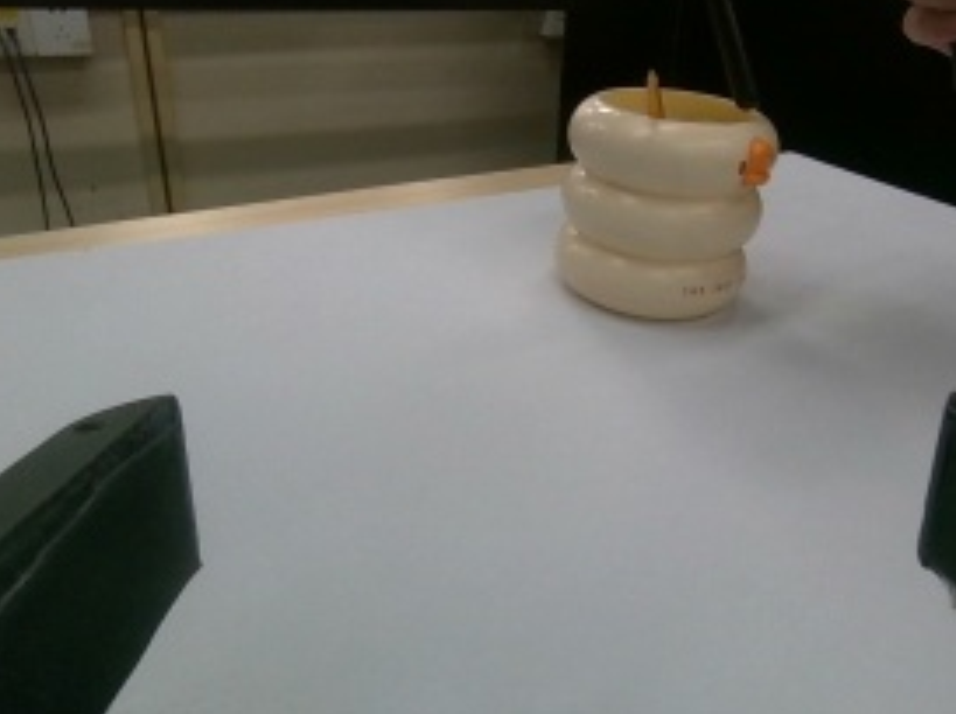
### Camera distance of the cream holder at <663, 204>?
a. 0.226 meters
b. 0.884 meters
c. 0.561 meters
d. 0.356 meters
d. 0.356 meters

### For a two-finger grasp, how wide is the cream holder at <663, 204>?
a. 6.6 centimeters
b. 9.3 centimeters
b. 9.3 centimeters

